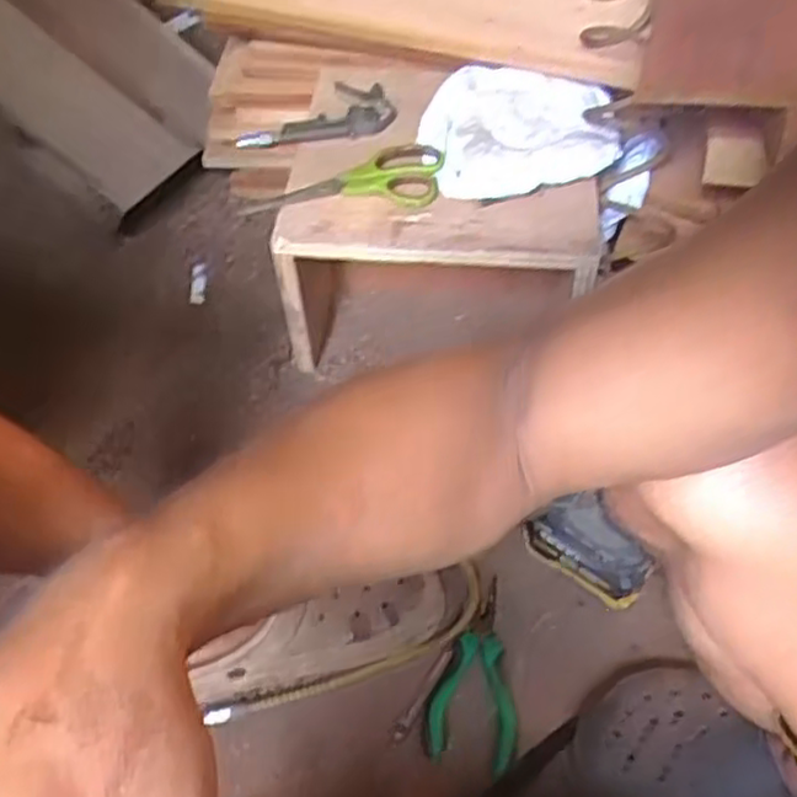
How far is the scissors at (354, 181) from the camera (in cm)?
79.4
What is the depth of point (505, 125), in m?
0.816
